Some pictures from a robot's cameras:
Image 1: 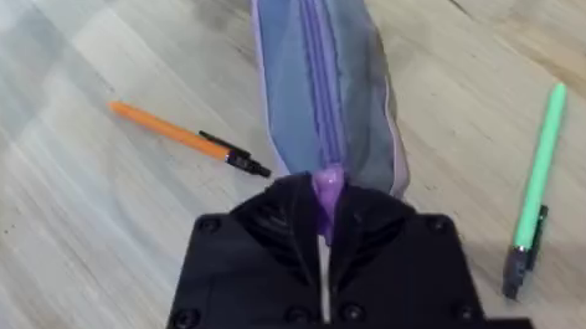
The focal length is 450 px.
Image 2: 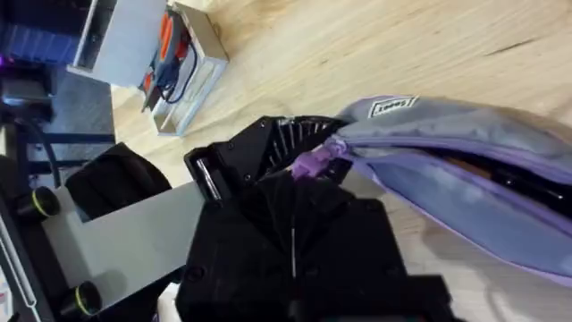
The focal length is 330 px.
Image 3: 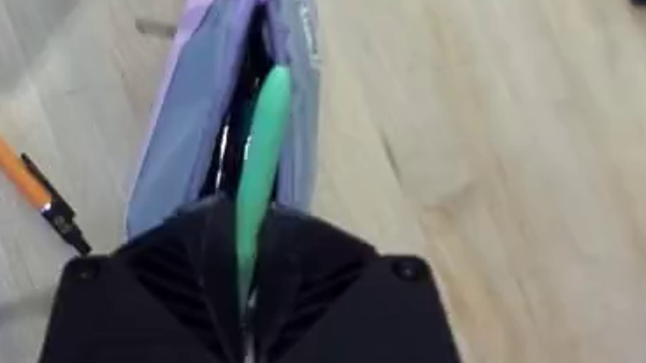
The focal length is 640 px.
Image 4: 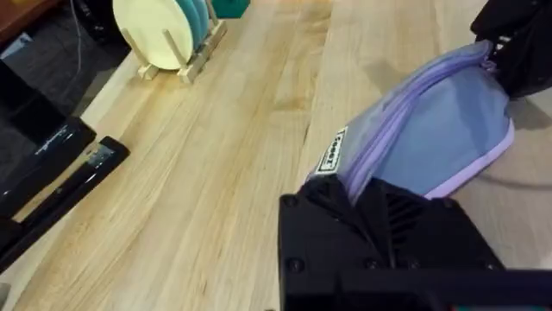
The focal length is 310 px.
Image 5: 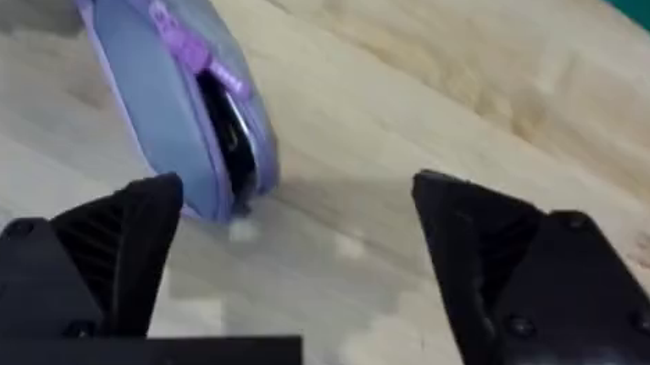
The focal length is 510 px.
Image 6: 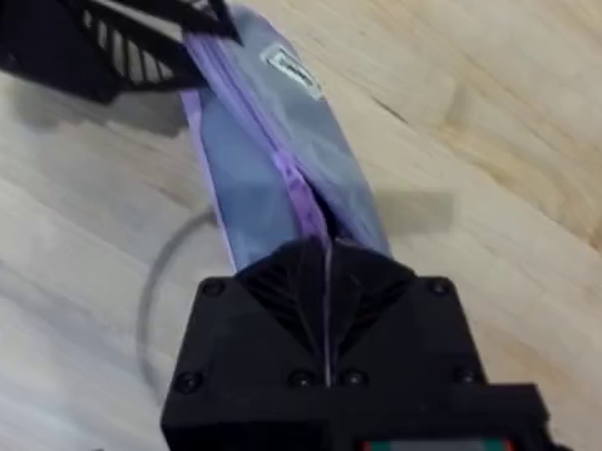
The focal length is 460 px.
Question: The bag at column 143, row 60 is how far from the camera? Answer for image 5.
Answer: About 29.5 cm.

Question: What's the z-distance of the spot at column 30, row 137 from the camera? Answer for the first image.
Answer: It's 39.6 cm away.

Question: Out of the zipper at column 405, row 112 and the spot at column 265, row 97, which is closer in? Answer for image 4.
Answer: It looks like the zipper at column 405, row 112 is nearer.

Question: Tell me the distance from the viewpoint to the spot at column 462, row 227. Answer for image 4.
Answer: Estimated at 14.9 cm.

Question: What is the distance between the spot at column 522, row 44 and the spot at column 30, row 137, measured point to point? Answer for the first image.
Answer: About 39.7 cm apart.

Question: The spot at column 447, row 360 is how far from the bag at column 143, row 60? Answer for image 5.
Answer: Approximately 31.6 cm.

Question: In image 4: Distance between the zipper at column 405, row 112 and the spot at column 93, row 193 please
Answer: The distance is about 32.0 cm.

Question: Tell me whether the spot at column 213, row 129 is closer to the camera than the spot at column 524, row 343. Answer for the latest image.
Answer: Yes.

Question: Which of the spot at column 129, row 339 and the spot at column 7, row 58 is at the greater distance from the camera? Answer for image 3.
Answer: I think the spot at column 7, row 58.

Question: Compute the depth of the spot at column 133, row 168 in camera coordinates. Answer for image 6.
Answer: The camera is 31.0 cm from the spot at column 133, row 168.

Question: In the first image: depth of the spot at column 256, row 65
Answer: About 35.6 cm.

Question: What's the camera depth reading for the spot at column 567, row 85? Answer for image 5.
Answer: It's 43.7 cm away.

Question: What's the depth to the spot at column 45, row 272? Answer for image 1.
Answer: 37.5 cm or so.

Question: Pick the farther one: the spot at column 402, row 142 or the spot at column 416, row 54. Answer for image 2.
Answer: The spot at column 416, row 54, I'd say.

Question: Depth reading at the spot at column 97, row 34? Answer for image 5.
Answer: Around 31.7 cm.

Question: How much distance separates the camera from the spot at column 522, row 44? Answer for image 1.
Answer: Somewhere near 31.0 cm.

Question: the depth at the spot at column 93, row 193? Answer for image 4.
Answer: The spot at column 93, row 193 sits about 34.0 cm away.

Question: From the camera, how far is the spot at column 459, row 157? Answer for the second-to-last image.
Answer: 41.8 cm.

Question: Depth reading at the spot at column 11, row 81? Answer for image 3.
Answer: Around 33.8 cm.

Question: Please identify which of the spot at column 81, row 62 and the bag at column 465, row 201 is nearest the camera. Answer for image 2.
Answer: The bag at column 465, row 201 is in front.

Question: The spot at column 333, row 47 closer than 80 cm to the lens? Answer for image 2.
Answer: Yes.

